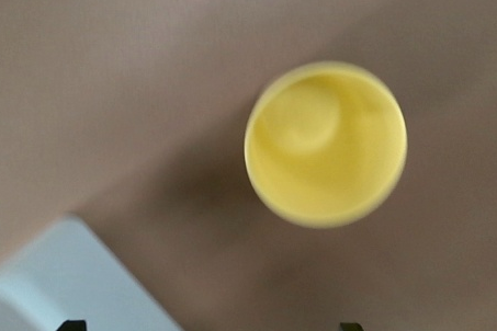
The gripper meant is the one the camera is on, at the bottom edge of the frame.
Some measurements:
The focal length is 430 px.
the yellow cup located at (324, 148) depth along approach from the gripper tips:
12.2 centimetres
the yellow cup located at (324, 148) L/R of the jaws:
Right
